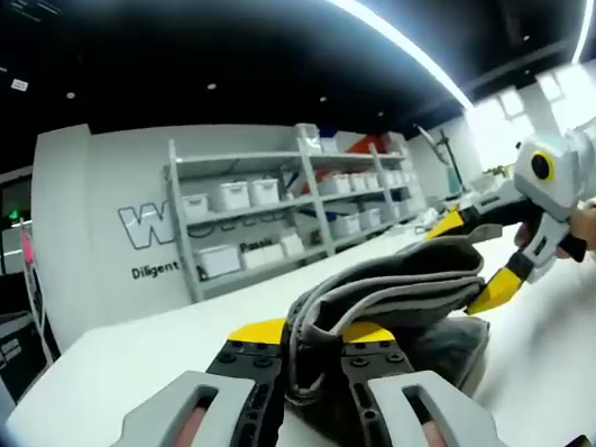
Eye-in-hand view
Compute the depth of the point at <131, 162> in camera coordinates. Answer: 2134 mm
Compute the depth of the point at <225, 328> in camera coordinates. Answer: 484 mm
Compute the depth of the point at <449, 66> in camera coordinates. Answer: 2843 mm
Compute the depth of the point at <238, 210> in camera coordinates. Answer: 2092 mm
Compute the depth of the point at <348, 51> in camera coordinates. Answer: 2244 mm
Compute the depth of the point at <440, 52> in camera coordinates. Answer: 2451 mm
